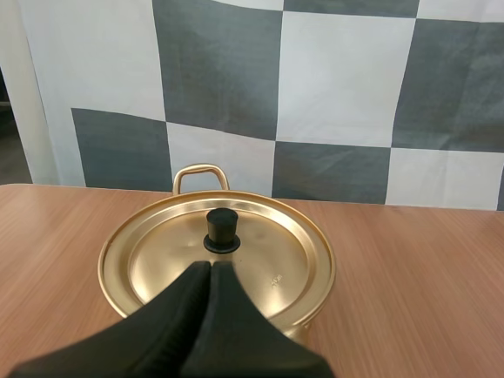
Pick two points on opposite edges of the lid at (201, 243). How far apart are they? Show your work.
True size: about 16.9 cm
Opposite edges: (111, 236), (331, 254)
Apparent size = sqrt((331 - 111)^2 + (254 - 236)^2) = 221 px
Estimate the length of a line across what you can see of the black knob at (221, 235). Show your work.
True size: about 3.2 cm
Opposite edges: (221, 208), (221, 253)
Apparent size = 253 - 208 = 45 px
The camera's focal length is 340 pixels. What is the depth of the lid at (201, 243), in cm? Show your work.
Depth = focal length * true size / apparent size = 340 * 16.9 / 221 = 26.0 cm
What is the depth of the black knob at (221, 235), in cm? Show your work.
Depth = focal length * true size / apparent size = 340 * 3.2 / 45 = 24.2 cm
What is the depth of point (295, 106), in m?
0.435
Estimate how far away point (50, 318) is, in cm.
27.7
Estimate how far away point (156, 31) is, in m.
0.420
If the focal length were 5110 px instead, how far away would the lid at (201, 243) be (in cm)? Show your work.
Depth = focal length * true size / apparent size = 5110 * 16.9 / 221 = 390.8 cm
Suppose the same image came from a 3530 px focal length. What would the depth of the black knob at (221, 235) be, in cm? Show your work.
Depth = focal length * true size / apparent size = 3530 * 3.2 / 45 = 251.0 cm
